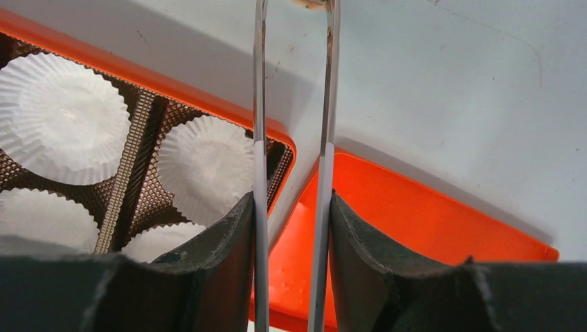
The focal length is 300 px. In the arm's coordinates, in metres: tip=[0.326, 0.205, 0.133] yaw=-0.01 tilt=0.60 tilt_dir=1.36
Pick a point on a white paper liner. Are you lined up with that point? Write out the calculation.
White paper liner: at (64, 114)
Going straight down, the gripper lands at: (279, 157)
Gap right in the image ≈ -0.161 m
Gap up in the image ≈ 0.030 m
Image right, in the arm's axes = (cos(yaw), sin(yaw)) = (cos(-0.01), sin(-0.01)) = (1.000, -0.010)
Image up, in the arm's axes = (-sin(yaw), cos(yaw)) = (0.010, 1.000)
Move = gap right × image right + gap up × image up = -0.161 × (1.000, -0.010) + 0.030 × (0.010, 1.000) = (-0.161, 0.032) m
Target = tip + move = (0.326, 0.205) + (-0.161, 0.032) = (0.165, 0.237) m
Distance to move = √((-0.161)² + 0.032²) = 0.164 m
Lined up (within 0.02 m)? 0.164 ≥ 0.02, so no
